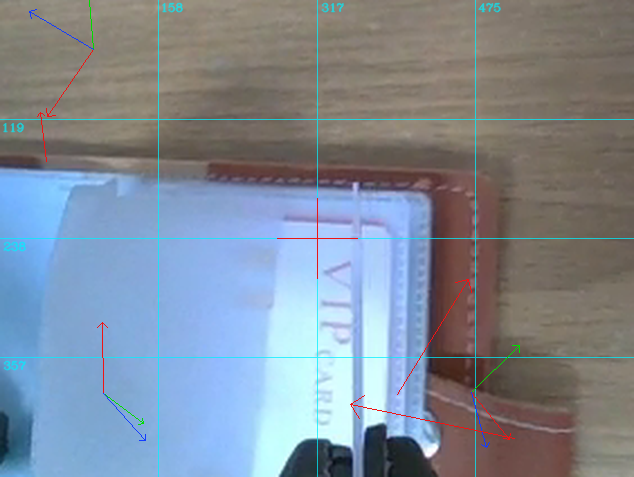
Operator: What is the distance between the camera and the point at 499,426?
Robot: The point at 499,426 is at a depth of 16.1 cm.
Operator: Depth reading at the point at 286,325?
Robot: The depth of the point at 286,325 is 14.7 cm.
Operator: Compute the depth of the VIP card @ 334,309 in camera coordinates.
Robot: The VIP card @ 334,309 is at a depth of 14.4 cm.
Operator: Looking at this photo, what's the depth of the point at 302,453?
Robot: The camera sees the point at 302,453 at a depth of 8.9 cm.
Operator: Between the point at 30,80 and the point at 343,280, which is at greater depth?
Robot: Measured from the camera, the farther of the point at 30,80 and the point at 343,280 is the point at 30,80.
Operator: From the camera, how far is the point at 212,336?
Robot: The point at 212,336 is at a depth of 15.0 cm.
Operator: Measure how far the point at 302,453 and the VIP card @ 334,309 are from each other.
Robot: The real-world distance between the point at 302,453 and the VIP card @ 334,309 is approximately 5.6 cm.
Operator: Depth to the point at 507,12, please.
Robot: In this image, the depth of the point at 507,12 is roughly 16.0 cm.
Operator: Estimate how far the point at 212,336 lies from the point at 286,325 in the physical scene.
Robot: The real-world distance between the point at 286,325 and the point at 212,336 is approximately 1.3 cm.
